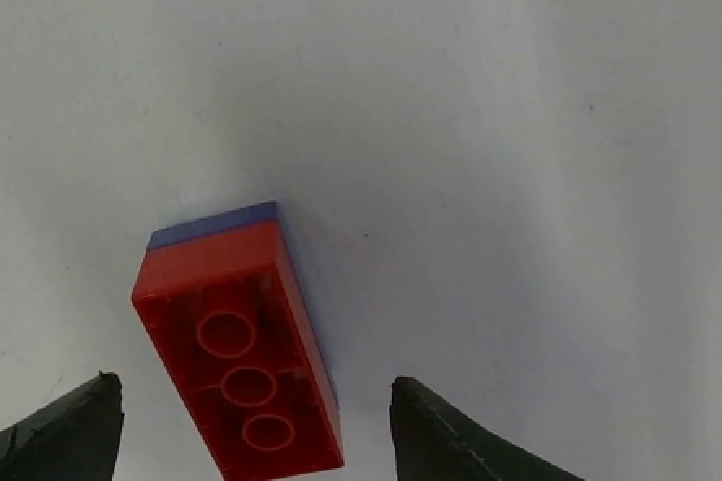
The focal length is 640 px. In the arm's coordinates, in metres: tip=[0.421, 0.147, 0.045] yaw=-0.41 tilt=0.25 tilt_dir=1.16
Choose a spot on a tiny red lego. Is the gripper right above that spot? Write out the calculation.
Tiny red lego: pixel (218, 303)
Spot straight below the gripper: (253, 387)
Error right in the image ~ -0.007 m
Error up in the image ~ 0.025 m
Image right, in the arm's axes = (cos(yaw), sin(yaw)) = (cos(-0.41), sin(-0.41)) = (0.917, -0.399)
Image up, in the arm's axes = (-sin(yaw), cos(yaw)) = (0.399, 0.917)
Move = error right * image right + error up * image up = -0.007 * (0.917, -0.399) + 0.025 * (0.399, 0.917) = (0.004, 0.026) m
Goal = tip + move = (0.421, 0.147) + (0.004, 0.026) = (0.425, 0.173) m
Length of the move = sqrt(0.004**2 + 0.026**2) = 0.026 m
Lined up (within 0.02 m)? 0.026 >= 0.02, so no
